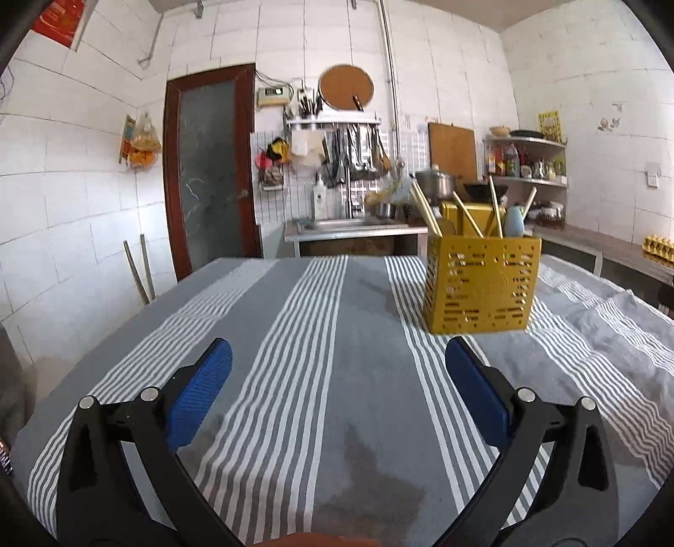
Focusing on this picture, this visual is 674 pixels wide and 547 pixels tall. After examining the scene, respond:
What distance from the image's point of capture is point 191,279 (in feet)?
1.672

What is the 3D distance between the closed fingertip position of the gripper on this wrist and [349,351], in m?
0.167

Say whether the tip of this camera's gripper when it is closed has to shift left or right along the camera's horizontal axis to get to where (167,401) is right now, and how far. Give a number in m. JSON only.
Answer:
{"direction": "left", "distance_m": 0.054}

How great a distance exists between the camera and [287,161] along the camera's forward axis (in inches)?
56.83

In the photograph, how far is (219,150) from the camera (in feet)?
4.641

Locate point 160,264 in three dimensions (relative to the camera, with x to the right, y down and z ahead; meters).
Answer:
(-1.230, -0.029, 1.511)

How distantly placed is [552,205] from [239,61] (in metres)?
2.500

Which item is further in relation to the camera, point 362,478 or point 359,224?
point 359,224

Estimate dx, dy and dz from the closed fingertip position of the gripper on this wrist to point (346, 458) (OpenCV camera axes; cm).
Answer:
(0.8, 10.3, 2.1)

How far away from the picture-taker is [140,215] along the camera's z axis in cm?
139.1

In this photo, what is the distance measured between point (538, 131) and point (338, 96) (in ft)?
5.712

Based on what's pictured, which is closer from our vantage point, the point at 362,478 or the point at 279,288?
the point at 362,478

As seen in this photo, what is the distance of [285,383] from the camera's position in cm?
23.4

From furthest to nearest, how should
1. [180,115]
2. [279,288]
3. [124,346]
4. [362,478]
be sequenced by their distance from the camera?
1. [180,115]
2. [279,288]
3. [124,346]
4. [362,478]

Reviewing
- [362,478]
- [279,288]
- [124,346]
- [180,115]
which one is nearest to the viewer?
[362,478]

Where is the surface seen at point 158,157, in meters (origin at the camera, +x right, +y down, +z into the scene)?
(-1.193, -0.745, 1.316)

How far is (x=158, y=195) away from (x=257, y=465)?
180.9cm

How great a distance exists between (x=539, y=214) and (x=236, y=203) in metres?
2.153

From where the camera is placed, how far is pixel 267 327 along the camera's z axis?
0.339 m

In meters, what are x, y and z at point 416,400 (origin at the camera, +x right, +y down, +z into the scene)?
(0.072, 0.119, 0.204)

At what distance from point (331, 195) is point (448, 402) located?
1488mm

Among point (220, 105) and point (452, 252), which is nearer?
point (452, 252)

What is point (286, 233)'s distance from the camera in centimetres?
114.6

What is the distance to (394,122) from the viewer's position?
1.529 m

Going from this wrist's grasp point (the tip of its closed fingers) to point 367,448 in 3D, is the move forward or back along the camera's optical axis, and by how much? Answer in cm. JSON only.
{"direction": "forward", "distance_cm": 2.9}

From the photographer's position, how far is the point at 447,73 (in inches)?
58.42

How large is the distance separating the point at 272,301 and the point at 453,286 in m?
0.279
